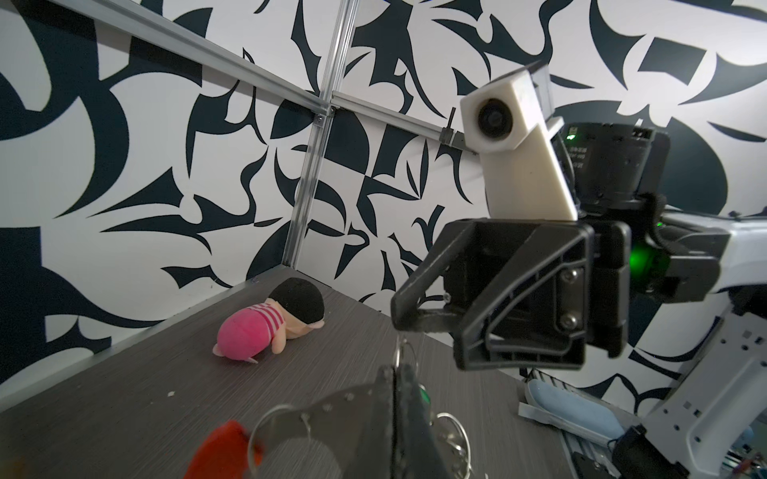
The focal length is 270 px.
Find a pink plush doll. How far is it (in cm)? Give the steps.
Position in the image: (273, 321)
Edges: (255, 305), (283, 349)
Span in pixels = √((283 − 255)² + (349 − 305)²) = 52 px
Real span ≈ 8.5 cm
Depth = focal length × real span ÷ span in pixels = 270 × 8.5 ÷ 52 = 44.1 cm
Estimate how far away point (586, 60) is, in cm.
57.0
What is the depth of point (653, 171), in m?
0.192
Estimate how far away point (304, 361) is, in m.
0.481
